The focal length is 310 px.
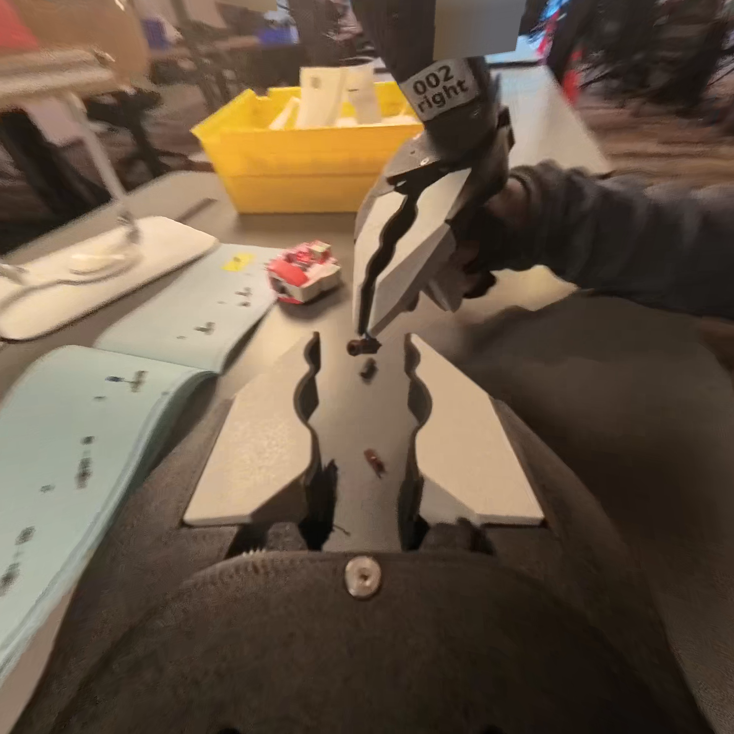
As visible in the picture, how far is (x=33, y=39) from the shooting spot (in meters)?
0.264

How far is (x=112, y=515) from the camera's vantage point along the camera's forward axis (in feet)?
0.570

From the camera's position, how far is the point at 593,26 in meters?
3.547

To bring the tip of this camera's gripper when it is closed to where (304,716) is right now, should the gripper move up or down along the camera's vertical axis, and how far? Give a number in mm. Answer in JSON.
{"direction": "down", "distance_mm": 58}

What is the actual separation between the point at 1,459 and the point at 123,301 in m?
0.176

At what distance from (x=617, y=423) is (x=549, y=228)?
0.147 meters

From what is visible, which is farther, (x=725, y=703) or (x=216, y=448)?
(x=725, y=703)

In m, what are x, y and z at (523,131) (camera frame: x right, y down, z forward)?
(0.322, -0.485, 0.634)

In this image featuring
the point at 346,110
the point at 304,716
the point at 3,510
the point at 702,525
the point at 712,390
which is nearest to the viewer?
the point at 304,716

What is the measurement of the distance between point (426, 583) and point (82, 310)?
0.398 meters

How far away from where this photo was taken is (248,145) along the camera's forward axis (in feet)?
1.218

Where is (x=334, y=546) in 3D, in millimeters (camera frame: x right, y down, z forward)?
(-17, 93, 160)

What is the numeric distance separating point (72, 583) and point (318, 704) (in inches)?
7.69

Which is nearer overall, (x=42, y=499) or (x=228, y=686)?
(x=228, y=686)

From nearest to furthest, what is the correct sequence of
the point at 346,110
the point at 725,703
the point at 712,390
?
the point at 725,703 → the point at 712,390 → the point at 346,110

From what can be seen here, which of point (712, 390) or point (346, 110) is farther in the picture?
point (346, 110)

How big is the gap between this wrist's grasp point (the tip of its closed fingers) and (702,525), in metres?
0.195

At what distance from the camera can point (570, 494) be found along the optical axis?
0.221 feet

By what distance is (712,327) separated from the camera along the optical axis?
29.4 centimetres

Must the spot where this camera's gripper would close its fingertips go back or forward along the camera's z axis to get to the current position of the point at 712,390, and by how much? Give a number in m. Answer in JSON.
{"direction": "forward", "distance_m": 0.057}

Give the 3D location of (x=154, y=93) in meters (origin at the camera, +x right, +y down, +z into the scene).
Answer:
(-1.582, -2.037, 2.294)

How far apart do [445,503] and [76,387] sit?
262 millimetres

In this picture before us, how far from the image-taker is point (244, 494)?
0.067m

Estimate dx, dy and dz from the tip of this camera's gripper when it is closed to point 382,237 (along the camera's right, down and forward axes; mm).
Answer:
(9, -58, 21)

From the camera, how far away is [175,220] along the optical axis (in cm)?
44.9

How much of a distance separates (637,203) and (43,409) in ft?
1.457

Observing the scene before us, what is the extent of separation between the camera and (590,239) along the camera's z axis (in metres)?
0.235
